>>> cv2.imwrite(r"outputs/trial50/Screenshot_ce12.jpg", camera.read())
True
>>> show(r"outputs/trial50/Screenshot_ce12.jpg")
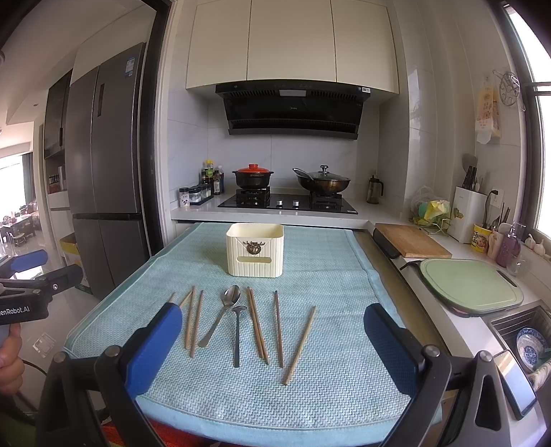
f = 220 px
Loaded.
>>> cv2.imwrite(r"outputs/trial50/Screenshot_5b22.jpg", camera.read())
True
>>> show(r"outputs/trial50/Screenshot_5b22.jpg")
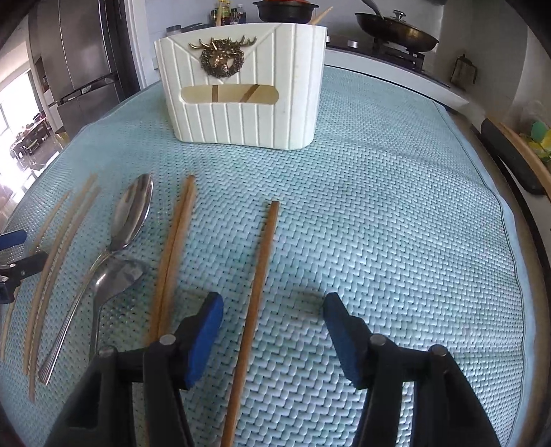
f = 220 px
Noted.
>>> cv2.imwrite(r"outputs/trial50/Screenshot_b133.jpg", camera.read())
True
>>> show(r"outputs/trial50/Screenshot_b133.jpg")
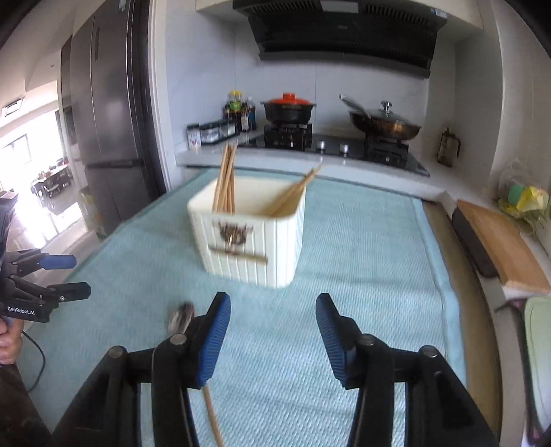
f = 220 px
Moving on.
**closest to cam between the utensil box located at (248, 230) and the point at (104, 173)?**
utensil box located at (248, 230)

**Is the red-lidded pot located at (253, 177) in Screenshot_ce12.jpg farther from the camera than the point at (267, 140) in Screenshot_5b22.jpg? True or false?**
True

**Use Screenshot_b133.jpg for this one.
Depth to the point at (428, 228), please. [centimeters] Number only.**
47.0

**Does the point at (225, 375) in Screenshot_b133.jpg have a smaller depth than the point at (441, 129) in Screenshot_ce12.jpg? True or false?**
True

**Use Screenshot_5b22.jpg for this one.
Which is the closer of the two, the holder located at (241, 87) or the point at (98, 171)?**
holder located at (241, 87)

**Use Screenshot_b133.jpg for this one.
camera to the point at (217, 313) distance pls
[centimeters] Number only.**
9.5

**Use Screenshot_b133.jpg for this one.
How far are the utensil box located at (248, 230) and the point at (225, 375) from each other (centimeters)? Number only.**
18.6

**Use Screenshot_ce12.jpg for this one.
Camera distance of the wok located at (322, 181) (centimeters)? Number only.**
115.4

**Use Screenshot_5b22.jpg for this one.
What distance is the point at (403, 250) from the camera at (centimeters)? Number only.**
14.3

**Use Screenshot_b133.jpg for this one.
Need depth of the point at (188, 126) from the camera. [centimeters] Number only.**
81.9

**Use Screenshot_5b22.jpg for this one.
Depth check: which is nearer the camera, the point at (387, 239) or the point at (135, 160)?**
point at (387, 239)

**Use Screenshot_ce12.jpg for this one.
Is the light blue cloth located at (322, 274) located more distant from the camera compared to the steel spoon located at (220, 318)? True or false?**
True

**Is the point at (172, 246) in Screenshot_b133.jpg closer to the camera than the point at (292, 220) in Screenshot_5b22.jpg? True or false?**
False

